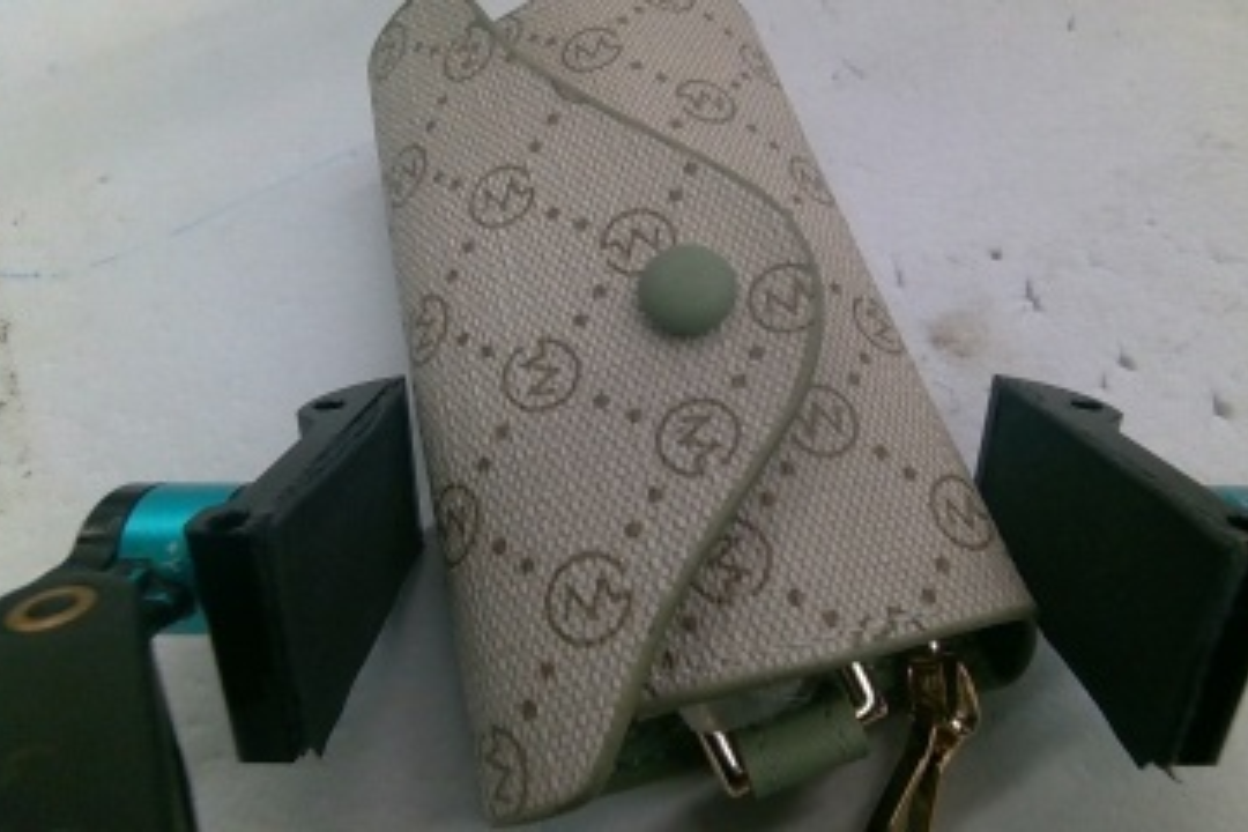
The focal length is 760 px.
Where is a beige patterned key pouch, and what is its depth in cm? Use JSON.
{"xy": [715, 528], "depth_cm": 7.2}
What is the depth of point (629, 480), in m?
0.074
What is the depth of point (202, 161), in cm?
13.4
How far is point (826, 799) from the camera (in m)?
0.088
